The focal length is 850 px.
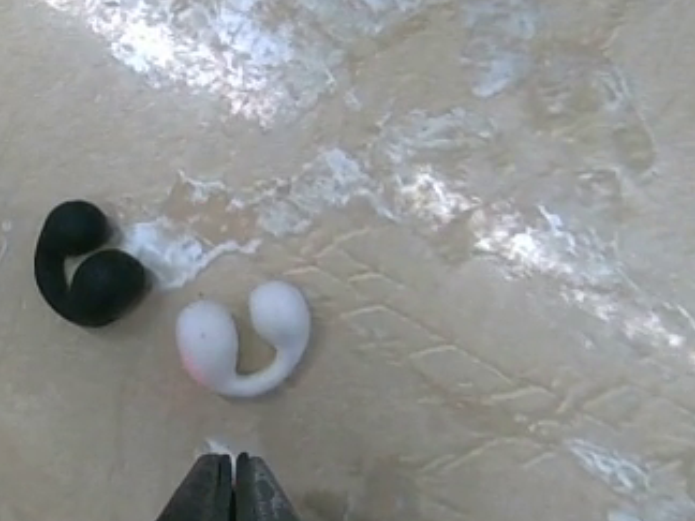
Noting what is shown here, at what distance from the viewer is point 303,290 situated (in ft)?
0.592

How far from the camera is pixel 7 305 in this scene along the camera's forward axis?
0.601 ft

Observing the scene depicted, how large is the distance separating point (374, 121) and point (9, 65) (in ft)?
0.270

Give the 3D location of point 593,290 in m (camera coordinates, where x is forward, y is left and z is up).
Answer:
(0.177, -0.049, -0.006)

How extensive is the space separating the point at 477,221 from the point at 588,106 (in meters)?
0.031

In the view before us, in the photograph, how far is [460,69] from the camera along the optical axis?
0.596 feet

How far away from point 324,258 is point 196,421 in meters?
0.045

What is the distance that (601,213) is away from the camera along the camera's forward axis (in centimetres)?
17.8

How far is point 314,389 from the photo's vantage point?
0.178 meters

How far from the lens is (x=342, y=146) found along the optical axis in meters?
0.182

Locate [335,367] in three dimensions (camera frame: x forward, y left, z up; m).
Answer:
(0.178, 0.003, -0.023)

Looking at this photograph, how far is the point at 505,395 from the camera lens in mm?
176

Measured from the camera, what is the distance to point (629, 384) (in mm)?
175

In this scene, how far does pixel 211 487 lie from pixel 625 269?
99mm

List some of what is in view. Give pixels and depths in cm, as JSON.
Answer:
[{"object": "white earbud", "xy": [204, 339], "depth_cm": 17.3}, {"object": "table", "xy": [610, 487], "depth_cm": 17.3}]
